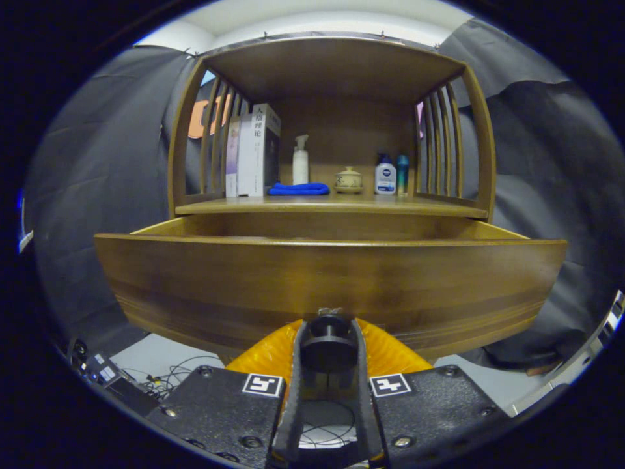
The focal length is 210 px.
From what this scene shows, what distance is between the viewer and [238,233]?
16.03 inches

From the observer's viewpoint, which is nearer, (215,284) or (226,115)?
(215,284)

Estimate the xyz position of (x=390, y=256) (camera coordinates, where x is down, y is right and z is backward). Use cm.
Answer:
(1.6, 4.9, -12.5)

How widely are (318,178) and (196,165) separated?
2.448 ft

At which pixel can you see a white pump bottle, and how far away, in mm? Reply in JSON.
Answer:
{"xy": [300, 160], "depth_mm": 550}

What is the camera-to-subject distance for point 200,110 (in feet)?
2.79

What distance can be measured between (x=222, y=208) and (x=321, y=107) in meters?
0.51

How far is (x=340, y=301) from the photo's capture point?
13.4cm

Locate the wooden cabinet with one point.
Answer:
[330,64]

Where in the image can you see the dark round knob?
[327,344]

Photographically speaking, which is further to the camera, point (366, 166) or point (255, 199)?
point (366, 166)

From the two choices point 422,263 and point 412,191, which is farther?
point 412,191

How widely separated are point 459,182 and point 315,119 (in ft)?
1.52

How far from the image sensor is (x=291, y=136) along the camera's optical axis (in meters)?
0.57

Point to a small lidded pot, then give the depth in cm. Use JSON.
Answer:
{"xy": [348, 178], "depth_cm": 52.0}

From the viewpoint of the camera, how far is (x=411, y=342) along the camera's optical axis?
138 mm

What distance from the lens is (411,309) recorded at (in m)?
0.13

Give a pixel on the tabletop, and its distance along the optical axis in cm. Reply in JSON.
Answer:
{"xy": [327, 206], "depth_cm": 28.0}

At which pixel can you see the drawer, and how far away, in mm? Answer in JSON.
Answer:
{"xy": [327, 286], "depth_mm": 132}

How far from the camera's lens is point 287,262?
0.426 ft

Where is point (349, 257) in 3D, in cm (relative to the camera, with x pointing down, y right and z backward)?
(1.6, 2.3, -12.7)

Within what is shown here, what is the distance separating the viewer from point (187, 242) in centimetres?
13.3

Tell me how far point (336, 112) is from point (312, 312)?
25.50 inches
